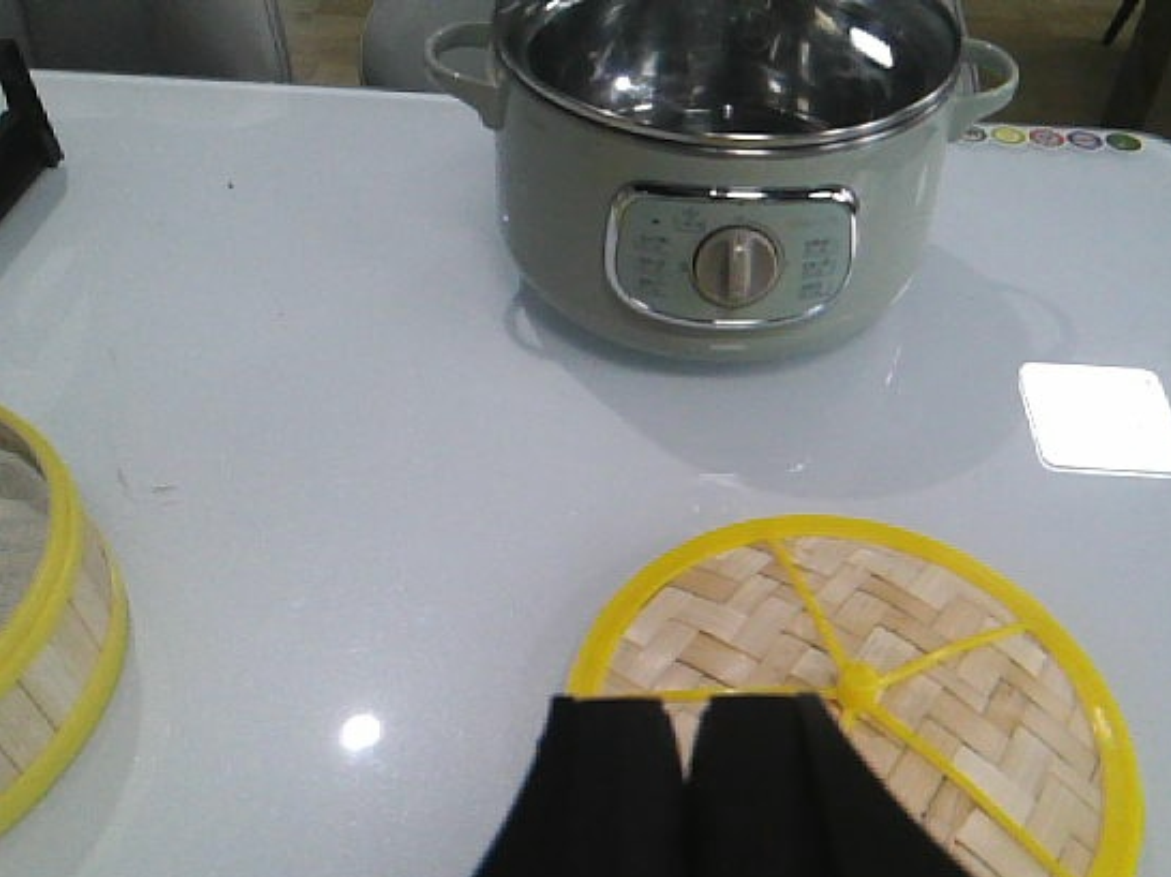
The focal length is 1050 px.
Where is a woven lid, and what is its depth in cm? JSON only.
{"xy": [899, 706], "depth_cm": 40.2}
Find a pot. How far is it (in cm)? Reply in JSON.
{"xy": [725, 185], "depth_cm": 48.5}
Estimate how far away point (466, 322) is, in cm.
60.7
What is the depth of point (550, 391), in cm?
57.0
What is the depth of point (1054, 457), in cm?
55.6
